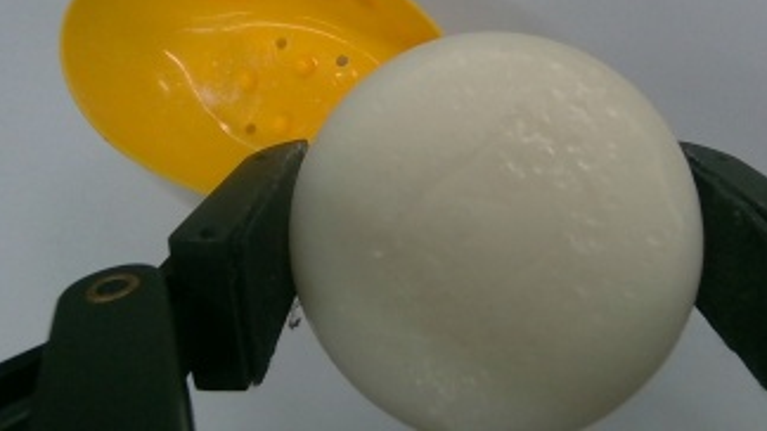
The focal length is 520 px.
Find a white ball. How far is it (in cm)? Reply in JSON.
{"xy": [498, 228], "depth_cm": 7.6}
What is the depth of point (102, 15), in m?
0.16
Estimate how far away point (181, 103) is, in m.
0.17
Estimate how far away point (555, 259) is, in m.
0.07
